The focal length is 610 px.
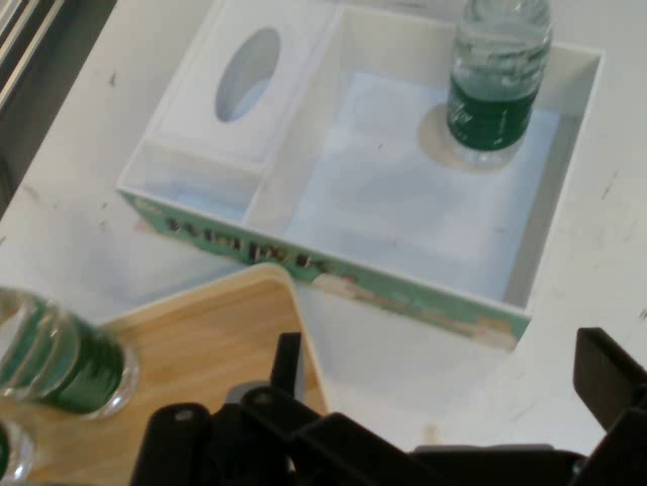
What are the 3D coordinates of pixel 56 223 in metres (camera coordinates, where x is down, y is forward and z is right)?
(-0.017, 0.546, -0.237)

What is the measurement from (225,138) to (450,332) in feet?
0.714

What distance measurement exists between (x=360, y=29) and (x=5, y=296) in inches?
12.76

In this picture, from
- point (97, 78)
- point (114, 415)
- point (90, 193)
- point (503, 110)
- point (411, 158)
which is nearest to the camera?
point (503, 110)

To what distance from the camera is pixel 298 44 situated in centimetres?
47.5

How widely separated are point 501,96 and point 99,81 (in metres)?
0.396

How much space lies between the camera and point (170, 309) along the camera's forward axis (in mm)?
484

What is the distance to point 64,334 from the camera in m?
0.368

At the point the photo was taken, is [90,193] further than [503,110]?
Yes

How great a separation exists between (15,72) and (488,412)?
0.637 metres

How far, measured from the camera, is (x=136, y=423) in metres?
0.458

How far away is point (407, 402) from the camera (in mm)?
433

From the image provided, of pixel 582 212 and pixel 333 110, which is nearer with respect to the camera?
pixel 582 212

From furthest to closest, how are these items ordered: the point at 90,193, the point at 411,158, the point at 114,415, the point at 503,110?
1. the point at 90,193
2. the point at 411,158
3. the point at 114,415
4. the point at 503,110

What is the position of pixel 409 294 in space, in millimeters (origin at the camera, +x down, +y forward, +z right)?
(35, 416, 58)

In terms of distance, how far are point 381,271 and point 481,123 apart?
0.128 meters

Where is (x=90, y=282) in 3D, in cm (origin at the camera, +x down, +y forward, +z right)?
(3.4, 51.6, -19.6)

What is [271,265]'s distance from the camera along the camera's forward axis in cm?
46.7

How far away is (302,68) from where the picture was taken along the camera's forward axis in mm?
465

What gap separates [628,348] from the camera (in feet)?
1.383

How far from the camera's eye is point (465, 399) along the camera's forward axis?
1.400ft

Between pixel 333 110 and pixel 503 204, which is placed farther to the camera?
pixel 333 110

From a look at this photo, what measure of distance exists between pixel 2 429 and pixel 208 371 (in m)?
0.146
